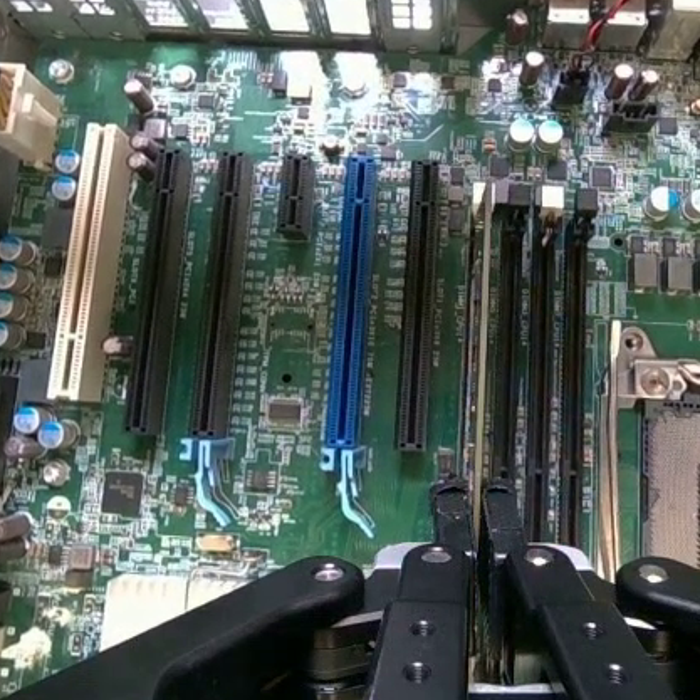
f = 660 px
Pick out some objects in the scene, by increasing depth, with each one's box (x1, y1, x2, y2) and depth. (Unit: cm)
- white PCI slot: [49, 124, 131, 403]; 19.2 cm
- black RAM slot: [559, 213, 593, 546]; 19.7 cm
- blue PCIe slot: [321, 156, 378, 537]; 19.9 cm
- black PCIe slot: [490, 210, 525, 478]; 19.9 cm
- black RAM slot: [396, 161, 440, 452]; 19.9 cm
- black PCIe slot: [126, 146, 193, 436]; 20.4 cm
- black PCIe slot: [191, 153, 253, 436]; 20.5 cm
- black PCIe slot: [524, 218, 557, 542]; 20.5 cm
- silver capacitor: [604, 64, 635, 101]; 20.6 cm
- silver capacitor: [519, 50, 546, 87]; 20.7 cm
- black RAM slot: [277, 156, 316, 240]; 20.8 cm
- silver capacitor: [123, 79, 156, 116]; 20.9 cm

